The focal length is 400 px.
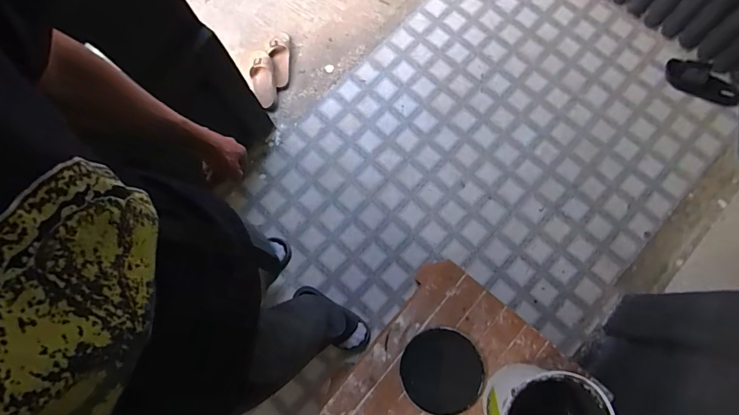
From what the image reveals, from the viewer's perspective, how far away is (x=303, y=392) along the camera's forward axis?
1288 mm

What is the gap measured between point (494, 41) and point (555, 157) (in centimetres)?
52.2

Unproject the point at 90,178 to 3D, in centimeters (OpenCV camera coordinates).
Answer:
(-18.4, -1.9, 26.7)

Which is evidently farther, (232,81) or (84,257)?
(232,81)

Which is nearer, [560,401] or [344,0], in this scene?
[560,401]

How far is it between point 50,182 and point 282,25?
1.578 metres

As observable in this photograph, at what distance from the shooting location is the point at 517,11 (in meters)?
1.626

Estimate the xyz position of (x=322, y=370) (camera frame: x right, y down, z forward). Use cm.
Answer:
(-15.3, 52.9, 131.0)

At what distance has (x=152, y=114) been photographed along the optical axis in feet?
1.578

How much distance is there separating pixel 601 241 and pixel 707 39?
873mm

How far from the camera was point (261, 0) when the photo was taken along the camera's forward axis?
1671 mm

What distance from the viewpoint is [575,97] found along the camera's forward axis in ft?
5.056

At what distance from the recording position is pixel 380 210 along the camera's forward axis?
4.724ft

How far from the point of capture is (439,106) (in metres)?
1.519

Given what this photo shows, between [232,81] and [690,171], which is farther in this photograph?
[690,171]

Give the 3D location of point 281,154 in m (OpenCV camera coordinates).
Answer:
(-0.323, -0.194, 1.489)

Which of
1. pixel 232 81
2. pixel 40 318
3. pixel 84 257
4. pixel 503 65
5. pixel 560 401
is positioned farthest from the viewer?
pixel 503 65

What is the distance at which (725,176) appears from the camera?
1439 mm

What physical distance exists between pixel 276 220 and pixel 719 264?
5.034ft

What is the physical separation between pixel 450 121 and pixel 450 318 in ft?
2.744

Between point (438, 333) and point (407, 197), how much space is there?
0.630 meters

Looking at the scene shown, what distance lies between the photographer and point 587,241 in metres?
1.376

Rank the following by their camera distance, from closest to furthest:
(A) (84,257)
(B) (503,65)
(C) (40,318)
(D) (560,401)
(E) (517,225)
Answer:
(C) (40,318), (A) (84,257), (D) (560,401), (E) (517,225), (B) (503,65)
